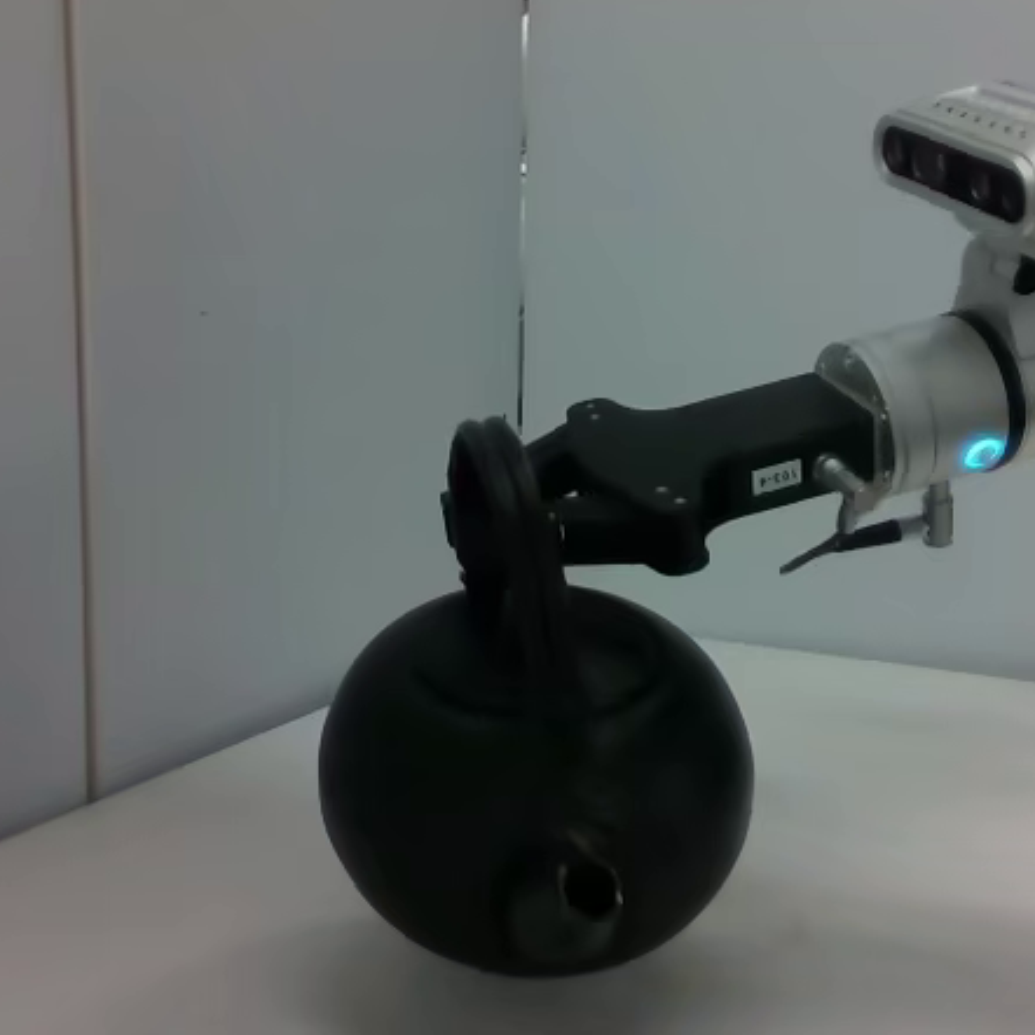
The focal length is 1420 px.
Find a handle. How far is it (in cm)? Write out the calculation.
Position in the image: (528, 612)
Opposite edges: (476, 422), (542, 707)
Apparent span = sqrt((542 - 476)**2 + (707 - 422)**2) = 293 px
Real span ~ 8.1 cm
Depth = focal length * real span / apparent span = 1420 * 8.1 / 293 = 39.3 cm
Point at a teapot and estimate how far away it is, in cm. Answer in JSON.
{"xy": [532, 776], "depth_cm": 37.5}
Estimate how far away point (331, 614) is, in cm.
76.6
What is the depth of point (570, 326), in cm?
92.5
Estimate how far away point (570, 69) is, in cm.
90.3
